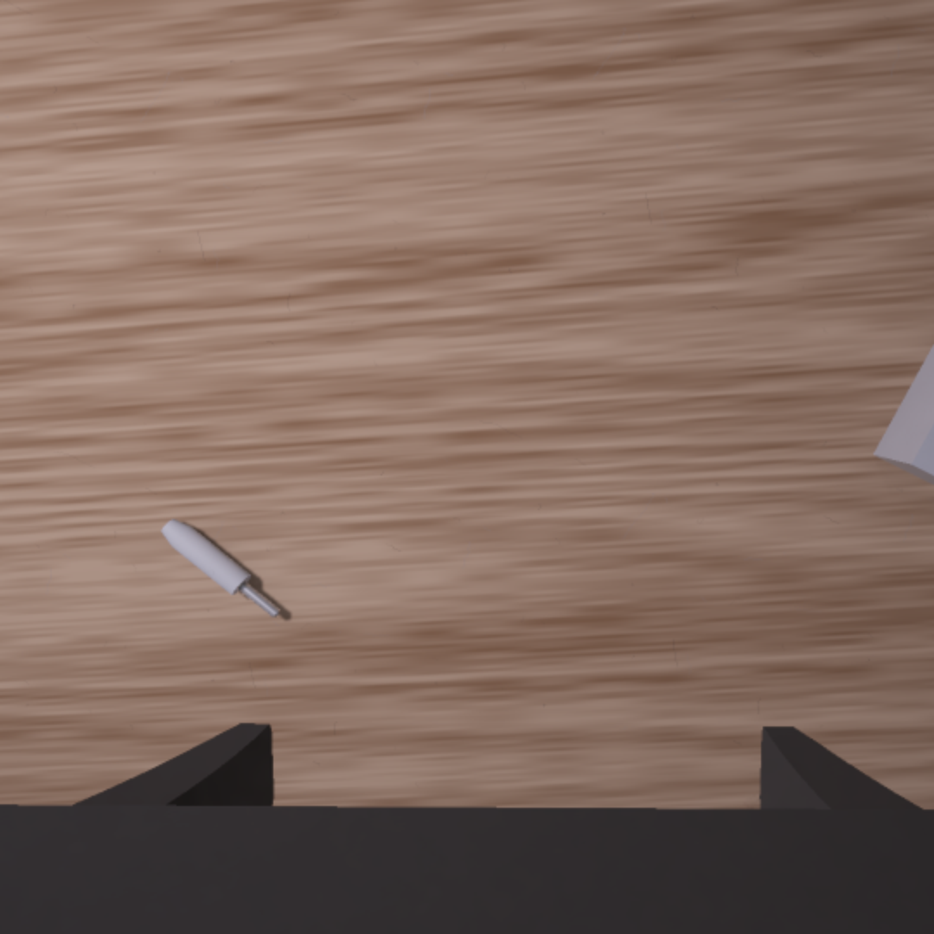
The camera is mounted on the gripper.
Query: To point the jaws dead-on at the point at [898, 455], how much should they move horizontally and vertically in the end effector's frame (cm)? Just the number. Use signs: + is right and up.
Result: +12.4, +4.9
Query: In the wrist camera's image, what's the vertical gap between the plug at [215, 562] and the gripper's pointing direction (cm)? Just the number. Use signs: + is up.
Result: +0.5
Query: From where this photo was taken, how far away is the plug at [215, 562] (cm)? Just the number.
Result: 29.6
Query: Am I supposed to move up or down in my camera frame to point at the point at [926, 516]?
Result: up
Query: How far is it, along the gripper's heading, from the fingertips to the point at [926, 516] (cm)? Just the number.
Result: 14.6
